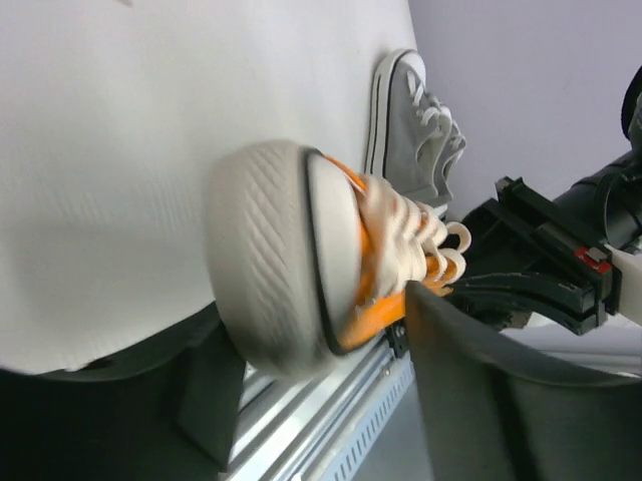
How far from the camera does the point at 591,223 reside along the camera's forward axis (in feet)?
0.814

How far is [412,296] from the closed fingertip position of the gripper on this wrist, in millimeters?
32

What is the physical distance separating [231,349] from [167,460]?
0.133ft

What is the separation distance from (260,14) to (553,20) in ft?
1.755

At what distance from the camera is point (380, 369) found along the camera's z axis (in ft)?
1.486

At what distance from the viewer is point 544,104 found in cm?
66.2

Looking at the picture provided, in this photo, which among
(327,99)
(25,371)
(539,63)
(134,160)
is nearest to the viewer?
(25,371)

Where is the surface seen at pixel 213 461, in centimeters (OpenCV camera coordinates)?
(-2.9, 5.7, 10.0)

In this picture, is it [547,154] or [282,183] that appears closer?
[282,183]

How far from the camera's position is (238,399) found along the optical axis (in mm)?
124

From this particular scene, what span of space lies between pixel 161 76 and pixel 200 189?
0.076 metres

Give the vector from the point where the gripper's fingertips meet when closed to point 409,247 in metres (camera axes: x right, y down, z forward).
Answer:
(0.032, -0.017, 0.006)

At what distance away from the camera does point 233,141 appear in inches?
11.73

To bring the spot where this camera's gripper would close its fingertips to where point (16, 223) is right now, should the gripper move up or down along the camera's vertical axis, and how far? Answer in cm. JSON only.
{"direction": "up", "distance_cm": 2.7}

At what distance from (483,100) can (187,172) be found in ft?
2.038

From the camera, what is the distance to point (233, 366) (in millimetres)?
117

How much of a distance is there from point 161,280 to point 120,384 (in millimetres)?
193

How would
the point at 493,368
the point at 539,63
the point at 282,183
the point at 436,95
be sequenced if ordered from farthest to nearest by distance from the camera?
1. the point at 436,95
2. the point at 539,63
3. the point at 282,183
4. the point at 493,368

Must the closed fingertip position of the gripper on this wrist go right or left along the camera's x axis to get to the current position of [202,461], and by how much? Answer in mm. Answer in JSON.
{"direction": "left", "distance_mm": 30}

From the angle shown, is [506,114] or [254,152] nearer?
[254,152]

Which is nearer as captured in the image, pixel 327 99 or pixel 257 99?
pixel 257 99

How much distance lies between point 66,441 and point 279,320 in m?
0.055

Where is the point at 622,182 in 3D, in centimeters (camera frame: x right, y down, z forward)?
(19.3, -3.8, 25.3)

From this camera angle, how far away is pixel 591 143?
64.5cm

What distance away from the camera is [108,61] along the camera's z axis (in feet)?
0.730

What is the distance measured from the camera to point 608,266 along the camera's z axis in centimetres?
22.3

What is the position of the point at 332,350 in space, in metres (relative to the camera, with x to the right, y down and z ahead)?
(0.002, 0.031, 0.112)
